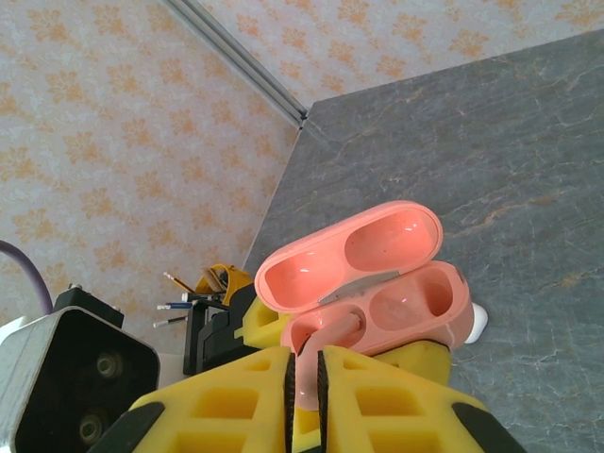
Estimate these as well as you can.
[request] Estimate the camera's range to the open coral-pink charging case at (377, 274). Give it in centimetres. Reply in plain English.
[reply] In this image, the depth of the open coral-pink charging case at (377, 274) is roughly 11.4 cm.
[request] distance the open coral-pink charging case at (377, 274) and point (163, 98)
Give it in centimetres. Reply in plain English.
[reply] The estimated distance from point (163, 98) to the open coral-pink charging case at (377, 274) is 69.6 cm.
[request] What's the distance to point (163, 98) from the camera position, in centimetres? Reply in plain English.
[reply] The estimated depth of point (163, 98) from the camera is 69.4 cm.
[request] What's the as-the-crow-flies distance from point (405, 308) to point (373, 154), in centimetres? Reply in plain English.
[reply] The straight-line distance between point (405, 308) and point (373, 154) is 56.1 cm.
